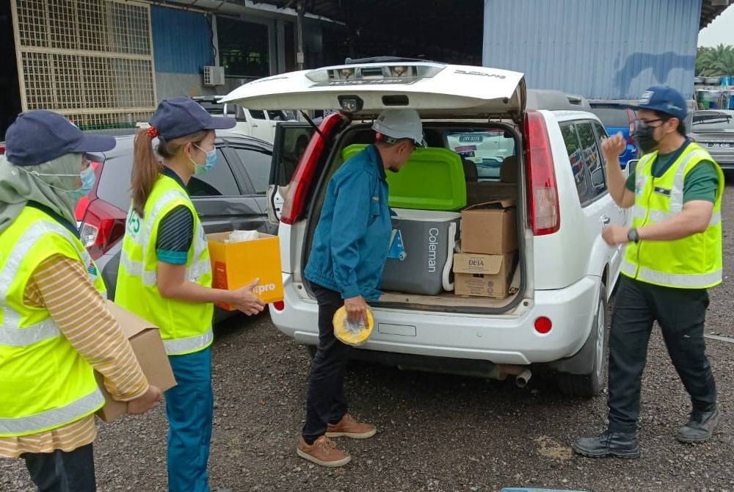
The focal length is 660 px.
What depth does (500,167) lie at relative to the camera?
4.68m

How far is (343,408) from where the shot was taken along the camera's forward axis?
3605 millimetres

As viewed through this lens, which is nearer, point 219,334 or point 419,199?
point 419,199

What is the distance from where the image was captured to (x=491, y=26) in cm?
1791

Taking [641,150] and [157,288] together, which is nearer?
[157,288]

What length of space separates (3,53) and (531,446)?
16766 millimetres

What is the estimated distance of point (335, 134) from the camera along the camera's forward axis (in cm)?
403

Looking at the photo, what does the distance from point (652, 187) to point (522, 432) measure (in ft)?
4.83

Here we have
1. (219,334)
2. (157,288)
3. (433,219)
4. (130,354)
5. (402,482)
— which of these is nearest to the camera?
(130,354)

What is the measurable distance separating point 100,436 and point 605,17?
1727 centimetres

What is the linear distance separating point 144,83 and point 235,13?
4.35 meters

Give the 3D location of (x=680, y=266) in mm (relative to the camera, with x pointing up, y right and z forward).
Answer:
(-98, 1523, 3199)

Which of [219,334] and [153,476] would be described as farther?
[219,334]

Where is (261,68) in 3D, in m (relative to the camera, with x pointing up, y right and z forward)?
(5.95, -3.54, 22.08)

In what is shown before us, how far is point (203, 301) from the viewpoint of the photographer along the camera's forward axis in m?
2.52

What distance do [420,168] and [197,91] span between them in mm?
16101

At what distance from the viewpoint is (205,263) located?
2605mm

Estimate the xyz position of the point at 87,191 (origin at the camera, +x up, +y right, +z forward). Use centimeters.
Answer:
(18, -92, 217)

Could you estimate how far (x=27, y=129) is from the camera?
6.43 ft

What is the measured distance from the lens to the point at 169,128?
98.2 inches

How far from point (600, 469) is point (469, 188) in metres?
2.07

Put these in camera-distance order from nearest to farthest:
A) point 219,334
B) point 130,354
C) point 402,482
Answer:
point 130,354, point 402,482, point 219,334

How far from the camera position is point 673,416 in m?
3.75
